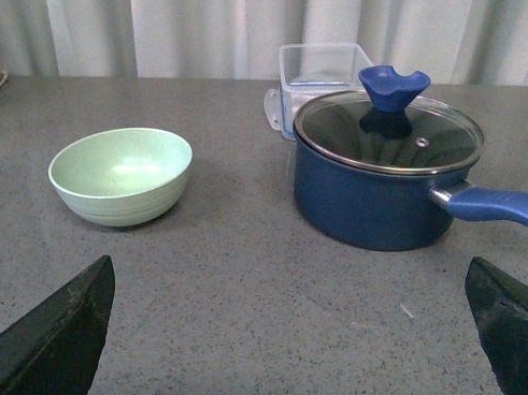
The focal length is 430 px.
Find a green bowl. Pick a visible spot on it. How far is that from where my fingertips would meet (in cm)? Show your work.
Where the fingertips would meet: pixel (280, 267), depth ≈ 10.0 cm
Green bowl: pixel (118, 177), depth ≈ 46.5 cm
Ahead = object depth − fingertip depth = 46.5 − 10.0 = 36.5 cm
Right of the fingertips ≈ -14.7 cm
Down from the fingertips ≈ -1.6 cm
Total distance = √(ahead² + right² + down²) = √(36.5² + (-14.7)² + (-1.6)²) = 39.4 cm
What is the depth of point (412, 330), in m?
0.306
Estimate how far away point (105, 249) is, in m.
0.381
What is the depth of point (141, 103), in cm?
68.2
